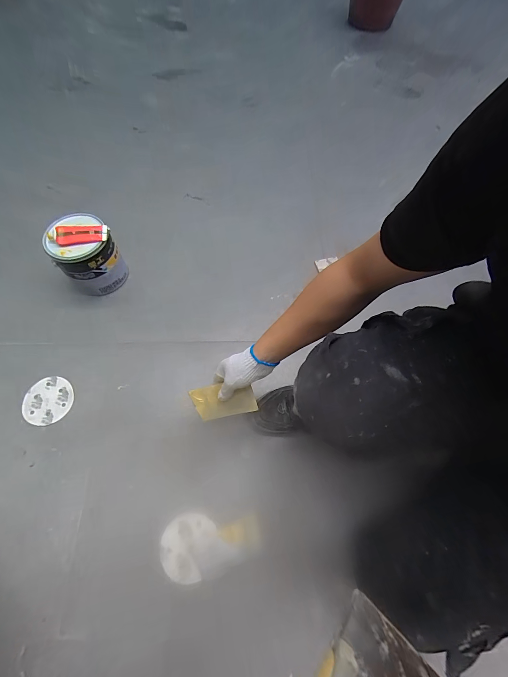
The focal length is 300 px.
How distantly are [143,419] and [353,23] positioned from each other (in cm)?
177.8

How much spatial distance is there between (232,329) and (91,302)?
42.8 cm

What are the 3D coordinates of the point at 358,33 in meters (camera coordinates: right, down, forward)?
(0.469, -1.365, 1.340)

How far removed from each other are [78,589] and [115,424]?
31.8cm

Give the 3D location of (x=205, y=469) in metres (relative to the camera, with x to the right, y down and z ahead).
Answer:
(-0.110, 0.297, 0.681)

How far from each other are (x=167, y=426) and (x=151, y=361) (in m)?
0.18

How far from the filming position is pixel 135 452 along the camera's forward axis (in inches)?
27.34

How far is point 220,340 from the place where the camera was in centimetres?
84.6

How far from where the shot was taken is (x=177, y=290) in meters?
0.91

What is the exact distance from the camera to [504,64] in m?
1.28

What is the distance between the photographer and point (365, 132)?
4.062 ft

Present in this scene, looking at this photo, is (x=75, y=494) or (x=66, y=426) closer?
(x=75, y=494)

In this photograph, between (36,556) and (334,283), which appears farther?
(36,556)

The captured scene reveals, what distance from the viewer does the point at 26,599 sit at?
22.47 inches

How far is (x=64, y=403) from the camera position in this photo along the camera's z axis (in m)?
0.75

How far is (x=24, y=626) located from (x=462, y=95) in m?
2.18

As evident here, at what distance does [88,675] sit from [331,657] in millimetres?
673

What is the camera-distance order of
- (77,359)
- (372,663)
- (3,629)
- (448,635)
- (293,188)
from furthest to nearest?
(293,188), (77,359), (3,629), (448,635), (372,663)

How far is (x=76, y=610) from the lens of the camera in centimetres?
58.1

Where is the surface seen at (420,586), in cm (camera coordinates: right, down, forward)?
(25.1, 37.4, 45.2)

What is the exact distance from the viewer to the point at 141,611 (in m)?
0.59

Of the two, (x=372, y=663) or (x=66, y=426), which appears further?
(x=66, y=426)

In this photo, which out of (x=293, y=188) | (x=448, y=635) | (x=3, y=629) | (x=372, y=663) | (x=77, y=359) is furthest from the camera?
(x=293, y=188)
